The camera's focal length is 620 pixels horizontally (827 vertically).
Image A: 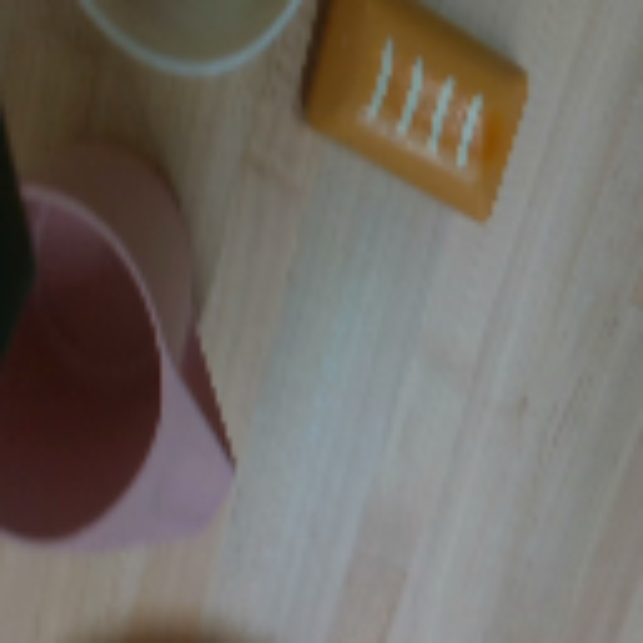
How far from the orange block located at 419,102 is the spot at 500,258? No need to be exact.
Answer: 6 cm
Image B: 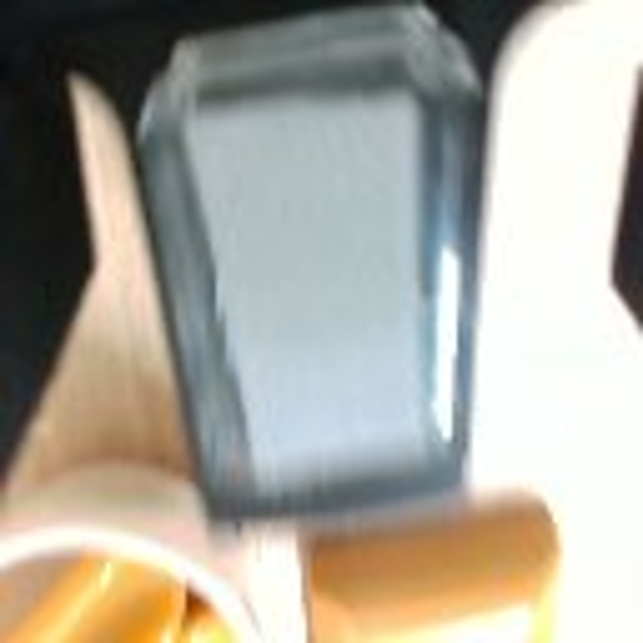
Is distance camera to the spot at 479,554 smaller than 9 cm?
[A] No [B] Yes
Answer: [A] No
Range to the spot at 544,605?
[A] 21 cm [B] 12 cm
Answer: [A] 21 cm
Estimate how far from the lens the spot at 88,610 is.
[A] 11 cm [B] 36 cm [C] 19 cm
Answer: [C] 19 cm
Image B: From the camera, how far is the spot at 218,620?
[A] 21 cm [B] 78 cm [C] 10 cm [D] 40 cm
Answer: [A] 21 cm
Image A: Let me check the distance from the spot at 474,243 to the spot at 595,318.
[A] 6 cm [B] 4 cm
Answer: [A] 6 cm
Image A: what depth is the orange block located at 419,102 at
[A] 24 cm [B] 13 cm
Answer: [A] 24 cm
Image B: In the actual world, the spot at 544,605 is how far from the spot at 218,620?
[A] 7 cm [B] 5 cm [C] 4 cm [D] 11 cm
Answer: [D] 11 cm
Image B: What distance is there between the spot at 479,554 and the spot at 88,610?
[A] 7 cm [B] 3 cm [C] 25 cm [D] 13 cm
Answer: [D] 13 cm
